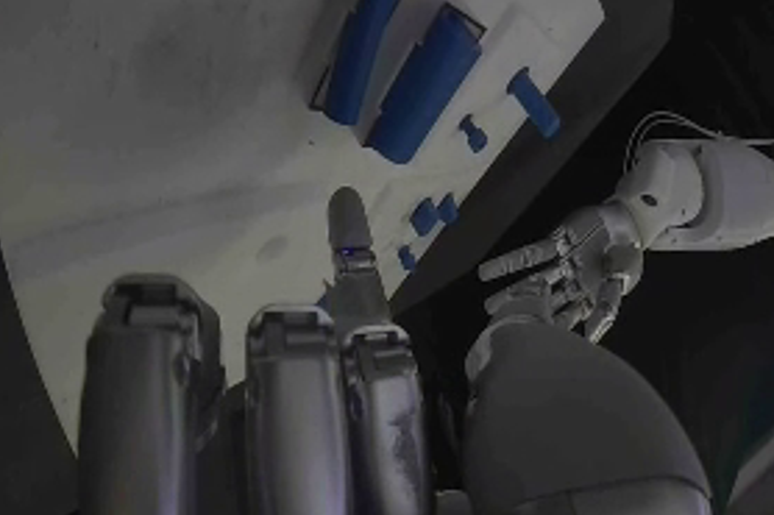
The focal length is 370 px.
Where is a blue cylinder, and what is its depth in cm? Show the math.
Pixel: (432, 73)
Endpoints: (402, 70), (446, 99)
Size in pixels = √((446 - 402)² + (99 - 70)²) = 53 px
Physical size ≈ 2.4 cm
Distance from the camera = focal length · physical size / size in pixels = 370 · 2.4 / 53 = 16.8 cm
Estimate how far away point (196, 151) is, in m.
0.140
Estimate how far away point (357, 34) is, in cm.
12.9
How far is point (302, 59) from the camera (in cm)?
15.1
